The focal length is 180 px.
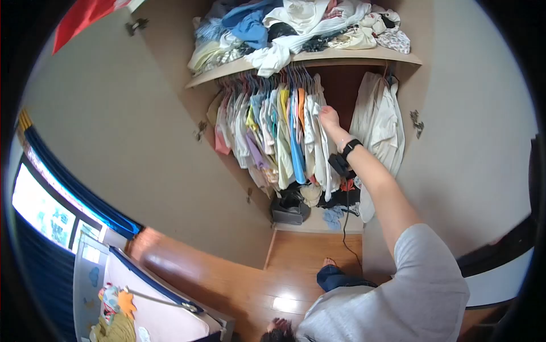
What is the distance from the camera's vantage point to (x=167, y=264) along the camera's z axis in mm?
1641

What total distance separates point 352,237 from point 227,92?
1321 mm

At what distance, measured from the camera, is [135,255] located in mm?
1710

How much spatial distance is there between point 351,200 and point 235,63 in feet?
4.072

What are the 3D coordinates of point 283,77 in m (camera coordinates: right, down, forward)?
(0.027, -0.398, 0.609)

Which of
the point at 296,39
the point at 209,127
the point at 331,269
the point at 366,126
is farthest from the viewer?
the point at 331,269

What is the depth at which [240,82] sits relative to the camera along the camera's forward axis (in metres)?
0.662

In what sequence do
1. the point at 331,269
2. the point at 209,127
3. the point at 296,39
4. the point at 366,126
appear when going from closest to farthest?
the point at 296,39
the point at 209,127
the point at 366,126
the point at 331,269

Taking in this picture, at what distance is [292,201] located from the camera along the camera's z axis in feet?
4.737

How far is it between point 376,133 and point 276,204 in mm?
959

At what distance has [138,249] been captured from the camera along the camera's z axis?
180.4 centimetres

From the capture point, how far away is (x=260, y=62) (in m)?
0.384

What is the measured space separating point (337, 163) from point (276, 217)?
1.056m

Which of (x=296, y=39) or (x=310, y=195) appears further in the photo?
(x=310, y=195)

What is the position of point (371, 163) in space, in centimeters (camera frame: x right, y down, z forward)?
(20.6, -3.4, 34.0)

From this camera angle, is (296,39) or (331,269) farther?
(331,269)

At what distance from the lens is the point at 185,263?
5.393ft

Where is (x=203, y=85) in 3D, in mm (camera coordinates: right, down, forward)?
(-289, -370, 580)

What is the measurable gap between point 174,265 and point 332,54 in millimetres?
2290

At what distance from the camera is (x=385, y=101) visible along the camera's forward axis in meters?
0.516

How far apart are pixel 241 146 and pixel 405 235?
647 mm

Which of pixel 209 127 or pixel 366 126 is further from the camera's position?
pixel 366 126

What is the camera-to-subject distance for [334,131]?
0.460m
